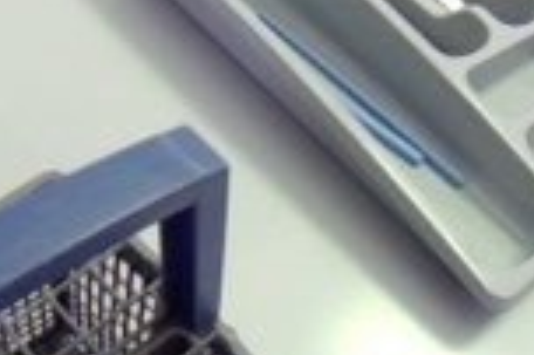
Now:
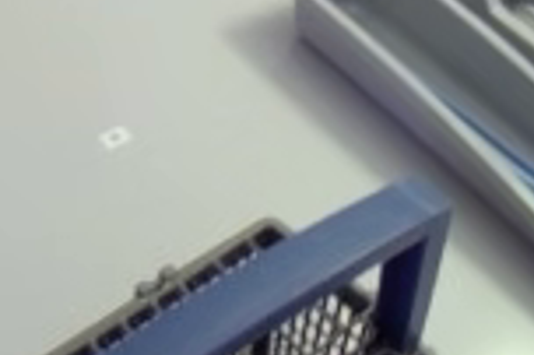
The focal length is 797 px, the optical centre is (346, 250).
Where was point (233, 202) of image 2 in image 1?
[42, 149]
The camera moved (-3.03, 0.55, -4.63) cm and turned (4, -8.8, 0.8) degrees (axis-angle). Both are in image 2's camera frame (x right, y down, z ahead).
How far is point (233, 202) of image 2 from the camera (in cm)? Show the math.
In image 1: (42, 149)
Lens distortion: too large to triangulate
Depth ≈ 48.7 cm
